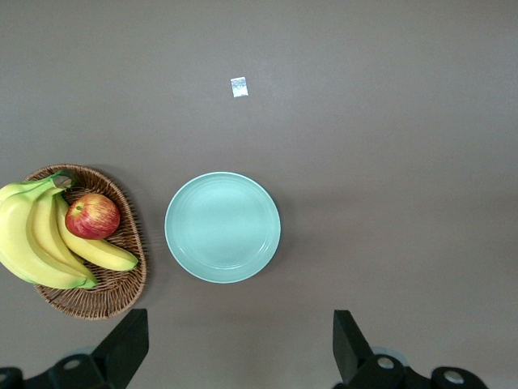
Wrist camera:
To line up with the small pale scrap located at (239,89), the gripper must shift left.
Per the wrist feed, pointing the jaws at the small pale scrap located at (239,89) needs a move up.
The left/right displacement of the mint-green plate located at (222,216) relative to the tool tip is 6.0 centimeters left.
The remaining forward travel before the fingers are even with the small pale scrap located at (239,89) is 37.6 centimeters.
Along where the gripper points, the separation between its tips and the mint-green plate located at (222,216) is 39.2 centimeters.
